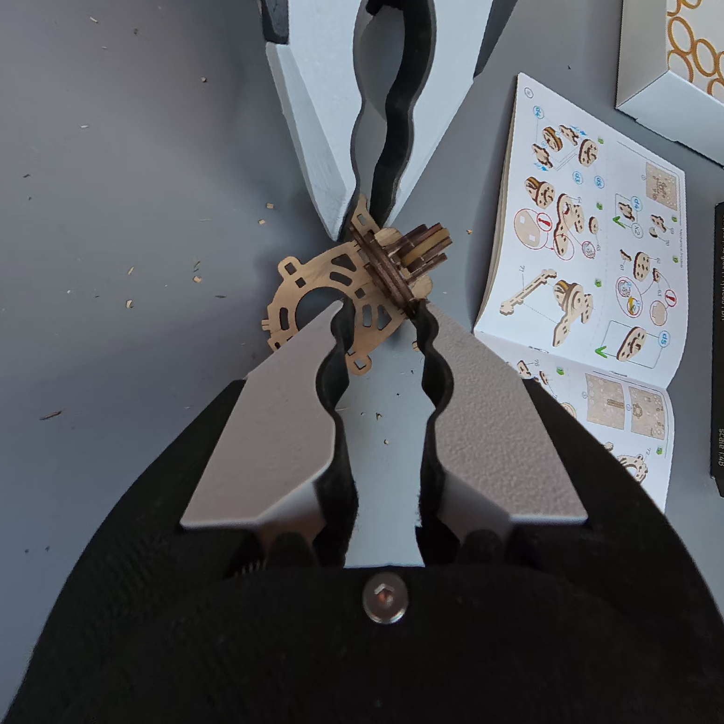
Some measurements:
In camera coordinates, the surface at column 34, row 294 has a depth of 14 cm.
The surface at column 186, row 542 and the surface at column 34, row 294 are 12 cm apart.
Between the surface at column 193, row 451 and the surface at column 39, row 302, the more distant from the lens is the surface at column 39, row 302.
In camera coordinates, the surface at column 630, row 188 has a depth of 21 cm.
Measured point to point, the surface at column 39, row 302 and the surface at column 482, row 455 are 15 cm apart.
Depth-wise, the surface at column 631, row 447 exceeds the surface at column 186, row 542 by 14 cm.
